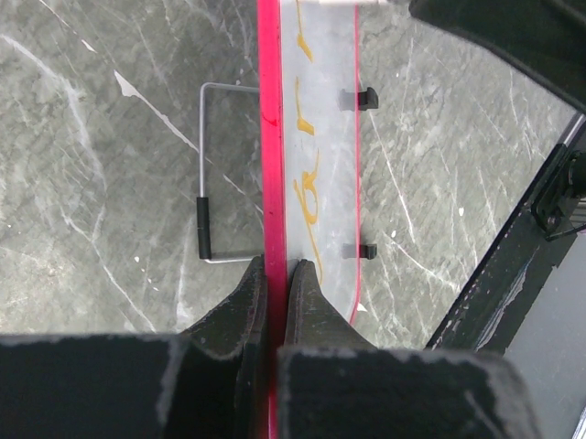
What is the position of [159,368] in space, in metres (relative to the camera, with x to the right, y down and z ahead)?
(-0.012, 0.013, 0.034)

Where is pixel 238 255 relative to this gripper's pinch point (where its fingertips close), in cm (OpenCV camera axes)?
(-4.7, 1.4, 21.3)

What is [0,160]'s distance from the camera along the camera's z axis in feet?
0.925

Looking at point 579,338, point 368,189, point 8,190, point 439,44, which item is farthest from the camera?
point 579,338

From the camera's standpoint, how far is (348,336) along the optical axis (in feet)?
0.262

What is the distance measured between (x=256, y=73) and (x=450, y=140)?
246mm

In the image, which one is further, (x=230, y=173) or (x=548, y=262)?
(x=548, y=262)

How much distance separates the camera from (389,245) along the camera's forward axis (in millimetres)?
435

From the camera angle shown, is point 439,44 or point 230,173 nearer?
point 230,173

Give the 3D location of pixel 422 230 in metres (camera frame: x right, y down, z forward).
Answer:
(0.150, 0.013, 0.454)

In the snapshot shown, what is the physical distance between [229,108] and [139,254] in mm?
146

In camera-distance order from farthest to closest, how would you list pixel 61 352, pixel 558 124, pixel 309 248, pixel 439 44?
pixel 558 124
pixel 439 44
pixel 309 248
pixel 61 352

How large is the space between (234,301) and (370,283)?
34.5 cm

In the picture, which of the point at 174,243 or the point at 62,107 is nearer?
the point at 62,107

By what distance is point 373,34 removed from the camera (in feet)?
1.332

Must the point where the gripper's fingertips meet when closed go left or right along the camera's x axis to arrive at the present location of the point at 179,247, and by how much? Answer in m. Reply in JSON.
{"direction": "left", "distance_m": 0.094}

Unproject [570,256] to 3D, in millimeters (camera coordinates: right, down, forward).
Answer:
(418, 56, 578)

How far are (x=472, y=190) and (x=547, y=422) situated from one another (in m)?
0.397

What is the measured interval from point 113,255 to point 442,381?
32.5cm

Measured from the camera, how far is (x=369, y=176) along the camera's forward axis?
41.7 cm

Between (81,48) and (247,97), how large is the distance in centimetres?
13.2

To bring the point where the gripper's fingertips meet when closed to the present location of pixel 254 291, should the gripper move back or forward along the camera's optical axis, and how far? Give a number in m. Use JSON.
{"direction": "back", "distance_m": 0.041}

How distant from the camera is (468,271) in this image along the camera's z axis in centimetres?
49.2

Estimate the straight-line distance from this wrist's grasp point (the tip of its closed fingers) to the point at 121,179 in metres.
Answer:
0.219

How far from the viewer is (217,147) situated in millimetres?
347

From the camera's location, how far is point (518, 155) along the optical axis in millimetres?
516

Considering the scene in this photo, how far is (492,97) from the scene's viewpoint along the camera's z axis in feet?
1.598
